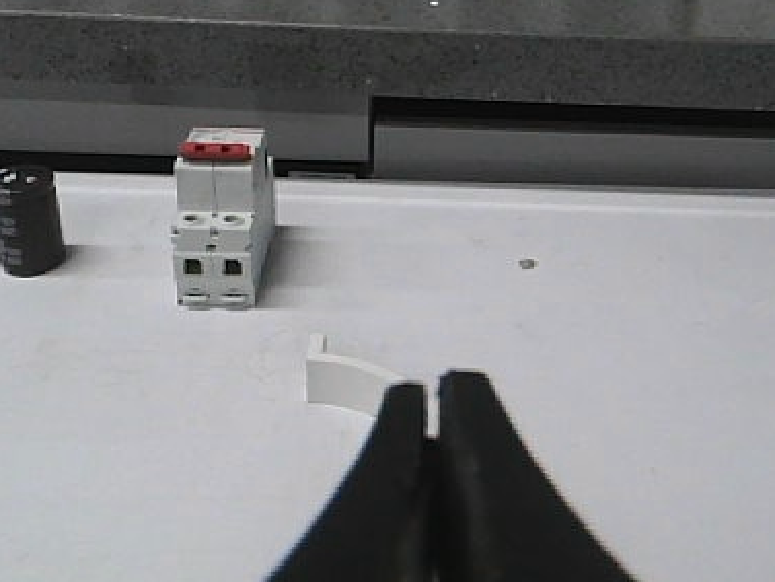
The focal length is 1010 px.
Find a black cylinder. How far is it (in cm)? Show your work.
Position in the image: (21, 192)
Edges: (17, 168), (36, 273)
Span in pixels = √((36 - 17)² + (273 - 168)²) = 107 px
Real span ≈ 5.1 cm
Depth = focal length × real span / span in pixels = 1010 × 5.1 / 107 = 48.1 cm
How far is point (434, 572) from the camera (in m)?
0.087
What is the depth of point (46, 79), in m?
0.547
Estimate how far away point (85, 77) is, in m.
0.547
